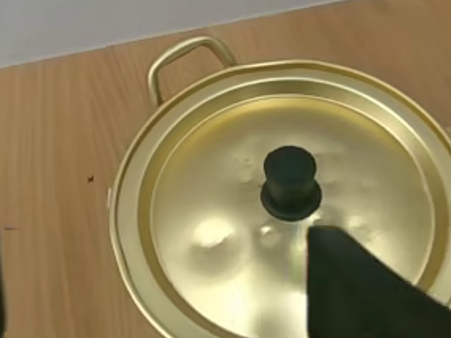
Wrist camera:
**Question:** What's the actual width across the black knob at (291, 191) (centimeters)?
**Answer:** 2.2

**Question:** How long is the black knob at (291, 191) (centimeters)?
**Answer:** 3.3

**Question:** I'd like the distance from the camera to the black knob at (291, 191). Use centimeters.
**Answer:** 26.8

